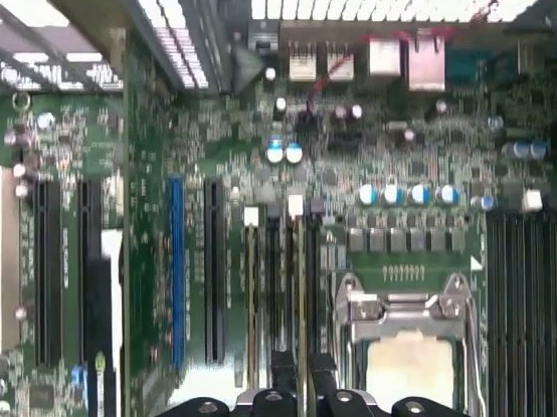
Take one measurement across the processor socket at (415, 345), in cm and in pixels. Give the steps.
True span ≈ 7.3 cm
Edge pixels: (333, 344), (476, 346)
Span in pixels = sqrt((476 - 333)^2 + (346 - 344)^2) = 143 px
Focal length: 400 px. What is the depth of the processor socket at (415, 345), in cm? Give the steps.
Depth = focal length * true span / span in pixels = 400 * 7.3 / 143 = 20.4 cm
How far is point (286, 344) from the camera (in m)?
0.199
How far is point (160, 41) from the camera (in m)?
0.140
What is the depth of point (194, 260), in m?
0.200
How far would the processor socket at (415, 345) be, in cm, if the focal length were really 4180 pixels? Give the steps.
Depth = focal length * true span / span in pixels = 4180 * 7.3 / 143 = 213.4 cm
